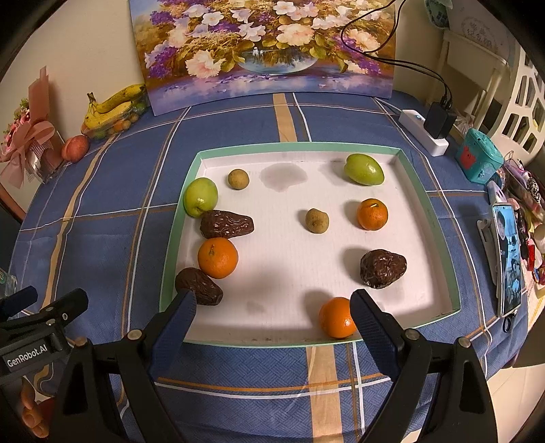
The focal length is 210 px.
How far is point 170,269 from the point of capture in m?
0.18

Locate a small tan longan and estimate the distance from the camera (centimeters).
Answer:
(238,179), 23.6 centimeters

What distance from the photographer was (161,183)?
274 mm

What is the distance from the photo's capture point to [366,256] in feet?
0.58

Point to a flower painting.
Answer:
[265,51]

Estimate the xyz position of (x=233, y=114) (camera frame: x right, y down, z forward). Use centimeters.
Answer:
(-7.2, -22.4, 34.3)

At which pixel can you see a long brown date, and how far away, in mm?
(226, 224), 202 mm

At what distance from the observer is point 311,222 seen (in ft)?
0.68

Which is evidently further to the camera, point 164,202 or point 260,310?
point 164,202

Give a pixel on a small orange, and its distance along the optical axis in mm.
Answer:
[372,214], 194 mm

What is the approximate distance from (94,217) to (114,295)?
15.9cm

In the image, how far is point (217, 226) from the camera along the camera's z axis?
0.20 meters

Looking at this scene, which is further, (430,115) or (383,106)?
(383,106)

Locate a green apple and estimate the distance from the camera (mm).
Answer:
(200, 197), 209 mm

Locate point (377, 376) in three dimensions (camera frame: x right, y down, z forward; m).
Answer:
(0.097, 0.130, 0.140)

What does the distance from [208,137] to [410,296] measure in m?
0.36

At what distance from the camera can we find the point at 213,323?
0.18 metres

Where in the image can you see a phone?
(507,262)

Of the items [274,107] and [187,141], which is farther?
[274,107]

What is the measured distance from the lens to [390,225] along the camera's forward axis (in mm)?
216

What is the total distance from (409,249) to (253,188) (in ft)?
0.66

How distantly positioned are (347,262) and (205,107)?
0.41 metres

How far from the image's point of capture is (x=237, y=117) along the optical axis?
335 millimetres
